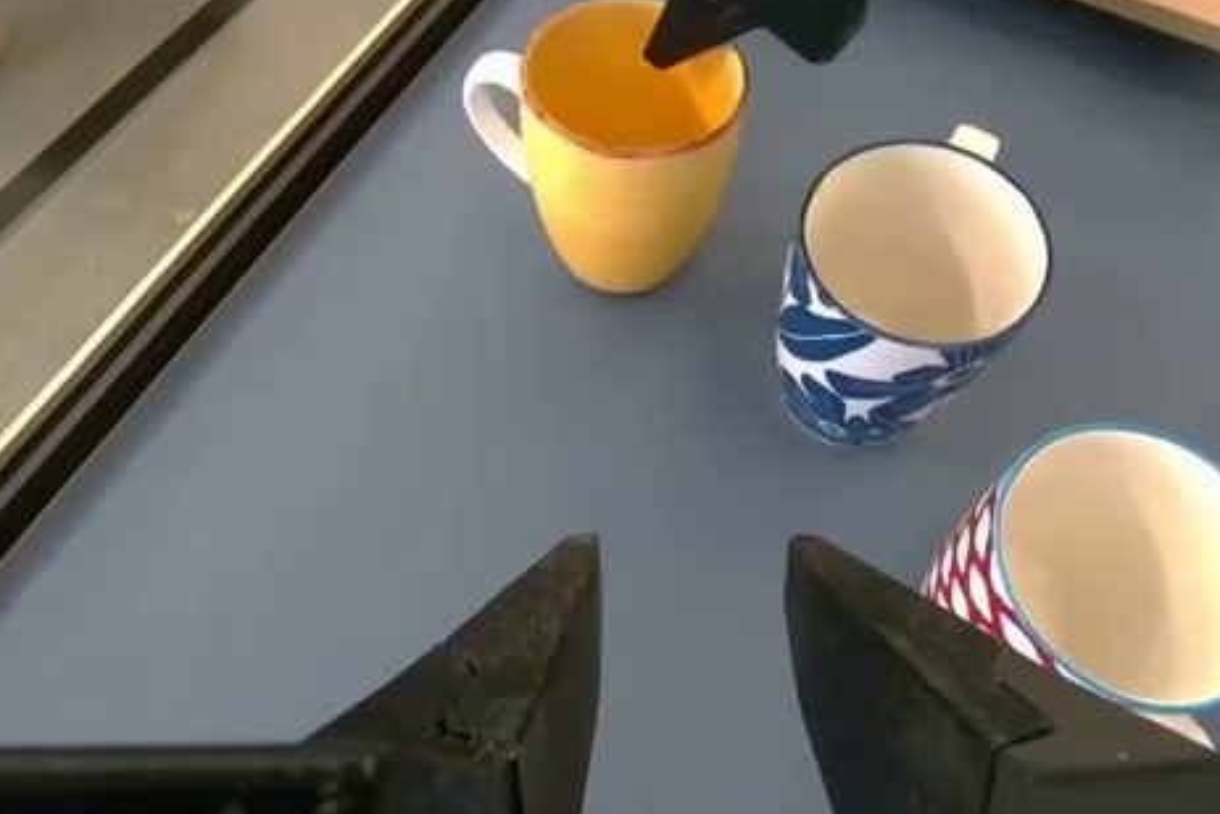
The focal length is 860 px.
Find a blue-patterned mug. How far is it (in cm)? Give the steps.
Location: (918, 254)
Edges: (780, 364), (1018, 186)
Apparent size = sqrt((1018 - 780)**2 + (364 - 186)**2) = 297 px
Physical size ~ 10.2 cm
Distance from the camera = focal length * physical size / apparent size = 860 * 10.2 / 297 = 29.5 cm
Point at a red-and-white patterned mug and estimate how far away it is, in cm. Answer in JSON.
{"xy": [1113, 559], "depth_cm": 29.6}
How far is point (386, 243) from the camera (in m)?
0.408
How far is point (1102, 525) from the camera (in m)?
0.290
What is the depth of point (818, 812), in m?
0.309
